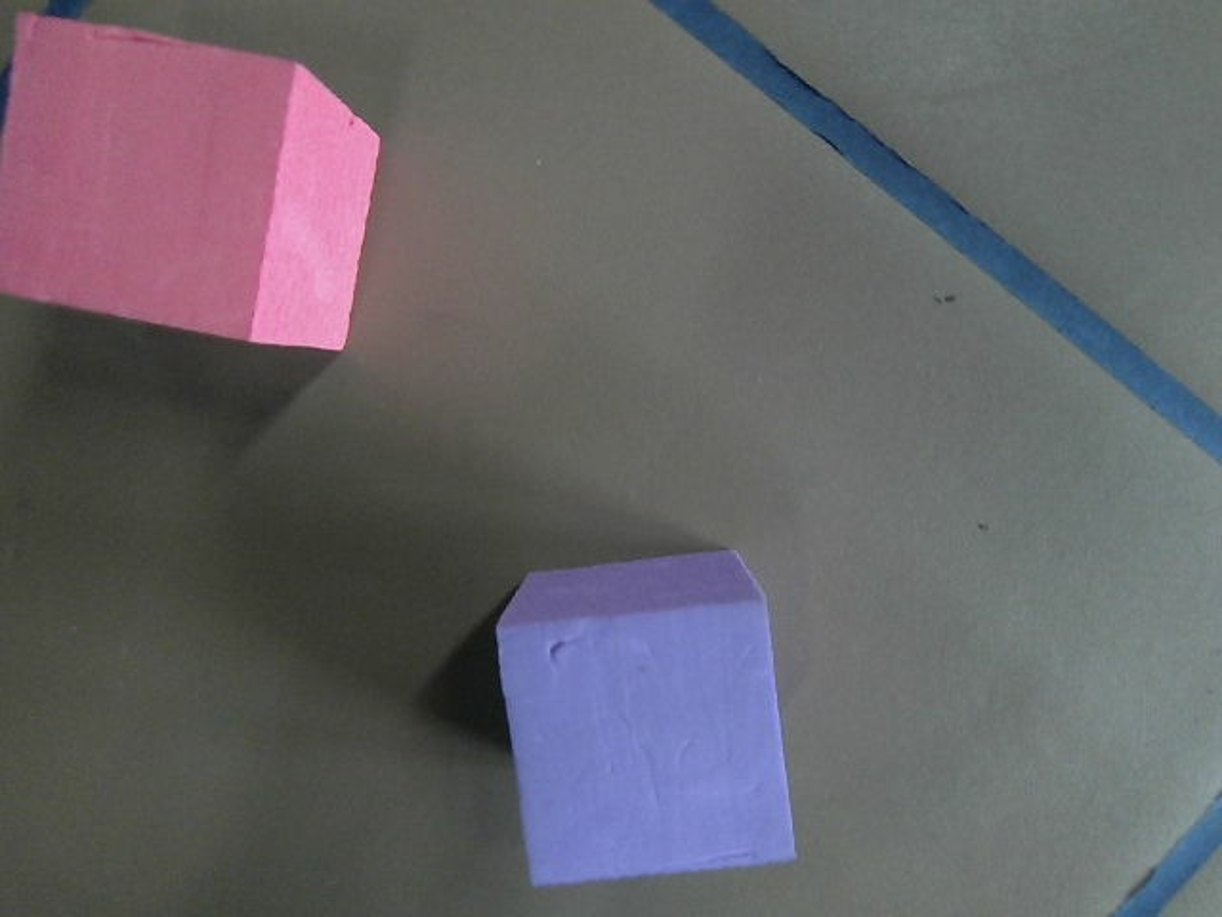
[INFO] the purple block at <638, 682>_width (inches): 2
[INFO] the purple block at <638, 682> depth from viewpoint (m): 0.19
